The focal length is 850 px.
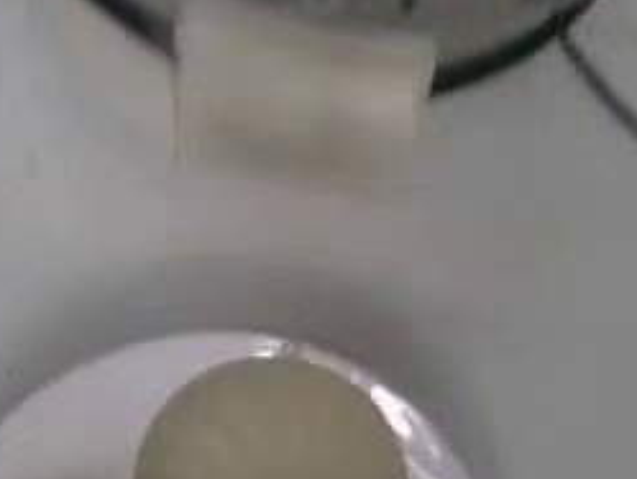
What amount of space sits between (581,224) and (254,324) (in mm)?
208

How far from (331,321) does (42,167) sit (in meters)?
0.18

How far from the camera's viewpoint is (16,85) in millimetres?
456

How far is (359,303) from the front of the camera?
479 mm

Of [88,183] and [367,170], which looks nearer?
[367,170]

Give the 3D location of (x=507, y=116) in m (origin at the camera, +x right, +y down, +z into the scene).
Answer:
(0.111, -0.071, 0.522)

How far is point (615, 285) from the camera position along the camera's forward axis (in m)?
0.52

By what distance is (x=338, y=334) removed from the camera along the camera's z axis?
0.47m

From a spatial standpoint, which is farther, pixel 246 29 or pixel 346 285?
pixel 346 285

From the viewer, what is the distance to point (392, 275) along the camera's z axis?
1.596 feet

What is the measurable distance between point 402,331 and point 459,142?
0.12m

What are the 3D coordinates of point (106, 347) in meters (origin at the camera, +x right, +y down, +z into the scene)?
(-0.114, 0.057, 0.441)

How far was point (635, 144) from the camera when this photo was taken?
0.54 m

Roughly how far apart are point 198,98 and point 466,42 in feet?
0.36

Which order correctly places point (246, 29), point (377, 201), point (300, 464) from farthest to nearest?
point (377, 201)
point (246, 29)
point (300, 464)

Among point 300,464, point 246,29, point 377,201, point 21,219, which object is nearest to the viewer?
point 300,464

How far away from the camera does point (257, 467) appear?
224mm

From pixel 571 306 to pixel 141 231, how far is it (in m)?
0.25

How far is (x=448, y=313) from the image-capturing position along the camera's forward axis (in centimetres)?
49.0

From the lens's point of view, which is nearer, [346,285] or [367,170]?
[367,170]

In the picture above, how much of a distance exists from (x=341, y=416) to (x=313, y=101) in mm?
107

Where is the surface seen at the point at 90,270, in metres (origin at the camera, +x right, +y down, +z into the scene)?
(-0.123, 0.017, 0.447)

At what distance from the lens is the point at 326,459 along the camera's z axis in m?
0.23
